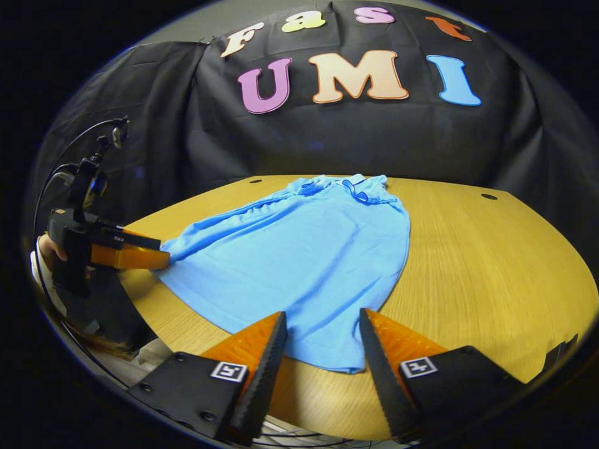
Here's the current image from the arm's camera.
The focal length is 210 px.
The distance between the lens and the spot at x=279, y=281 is eight inches.
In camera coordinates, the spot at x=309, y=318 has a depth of six inches.
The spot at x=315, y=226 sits thirteen inches from the camera.
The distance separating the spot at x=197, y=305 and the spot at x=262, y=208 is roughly eleven inches.
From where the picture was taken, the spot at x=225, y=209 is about eighteen inches away.
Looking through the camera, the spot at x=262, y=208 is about seventeen inches away.
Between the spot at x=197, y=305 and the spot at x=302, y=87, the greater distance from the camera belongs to the spot at x=302, y=87.
